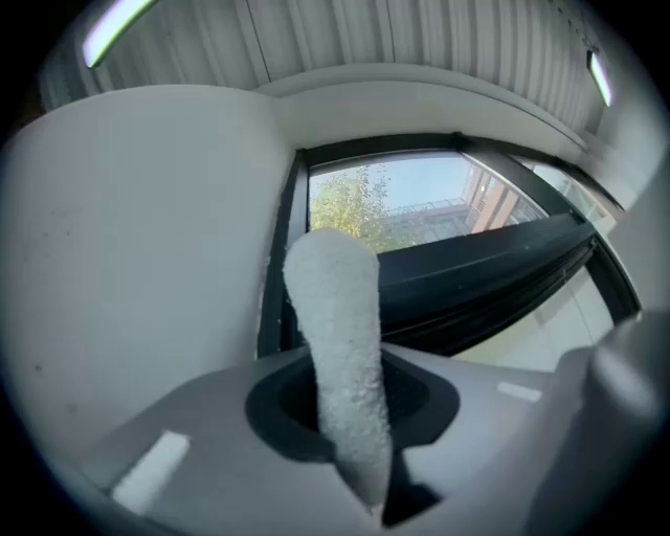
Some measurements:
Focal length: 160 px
**Work out how far the cloth @ (340, 336) is from the camera's viewpoint. (in inches) No need to be exact. Just the number.**
3

**depth of the spot at pixel (358, 344)
(in inches) No need to be exact. Just the number.**
3

**Depth estimate for the spot at pixel (338, 286), please. (in inches) No need to be exact. Just the number.**
3

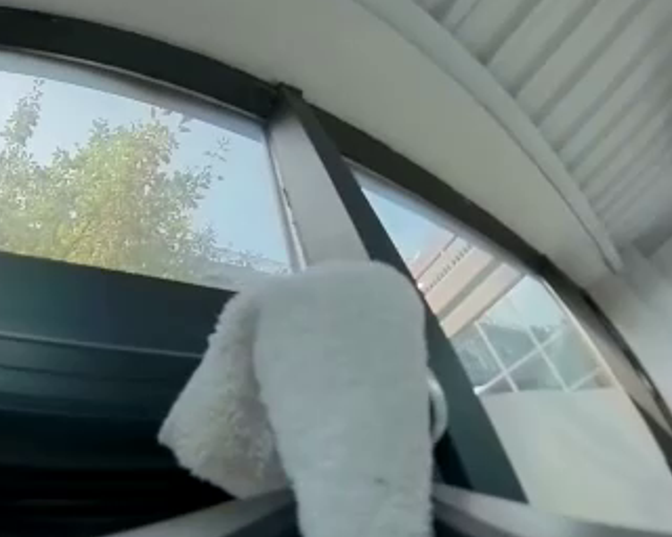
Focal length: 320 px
**Work out how far the white cloth @ (330, 426) is from the camera's viewpoint. (in inches) No need to be exact. Just the number.**
3

**depth of the spot at pixel (376, 328)
(in inches) No need to be exact. Just the number.**
4

**Depth estimate for the spot at pixel (206, 464), please. (in inches) No need to be exact. Just the number.**
4

